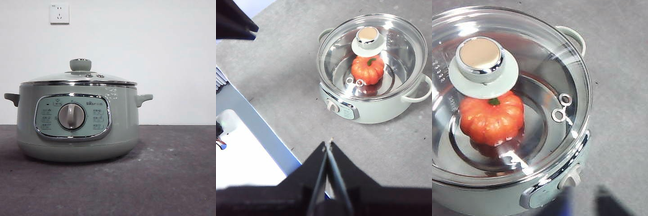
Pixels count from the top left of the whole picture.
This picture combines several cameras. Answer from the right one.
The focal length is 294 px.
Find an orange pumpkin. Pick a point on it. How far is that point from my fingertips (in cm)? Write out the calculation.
Where the fingertips would meet: pixel (583, 195), depth ≈ 13.3 cm
Orange pumpkin: pixel (491, 117), depth ≈ 36.4 cm
Forward = object depth − fingertip depth = 36.4 − 13.3 = 23.1 cm
Right of the fingertips ≈ -11.3 cm
Down from the fingertips ≈ -4.9 cm
Straight-line distance = √(forward² + right² + down²) = √(23.1² + (-11.3)² + (-4.9)²) = 26.2 cm
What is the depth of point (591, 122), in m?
0.501
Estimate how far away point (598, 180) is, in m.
0.457
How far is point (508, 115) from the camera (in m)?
0.373
